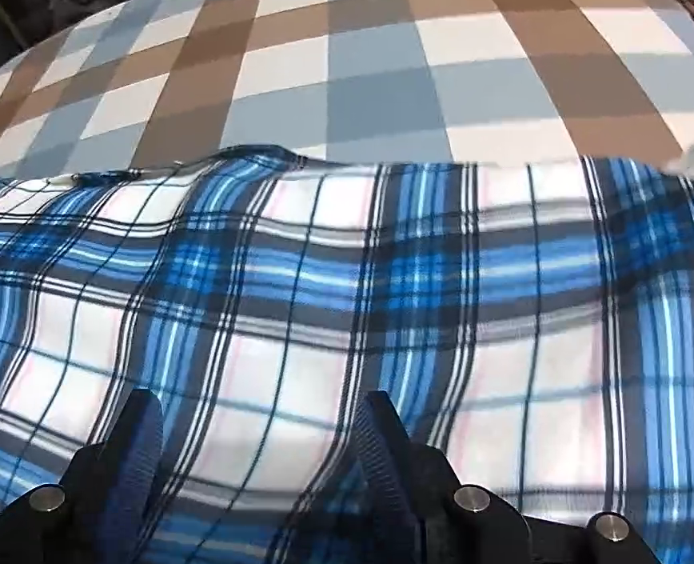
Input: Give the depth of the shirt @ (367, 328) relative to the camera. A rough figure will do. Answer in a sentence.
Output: From the viewpoint of this photo, the shirt @ (367, 328) is 7 in away.
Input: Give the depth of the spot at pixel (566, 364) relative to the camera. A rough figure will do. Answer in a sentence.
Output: From the viewpoint of this photo, the spot at pixel (566, 364) is 6 in away.
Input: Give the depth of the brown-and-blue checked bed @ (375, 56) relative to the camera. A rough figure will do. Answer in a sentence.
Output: From the viewpoint of this photo, the brown-and-blue checked bed @ (375, 56) is 11 in away.
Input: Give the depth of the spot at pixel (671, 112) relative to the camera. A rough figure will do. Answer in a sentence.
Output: From the viewpoint of this photo, the spot at pixel (671, 112) is 9 in away.
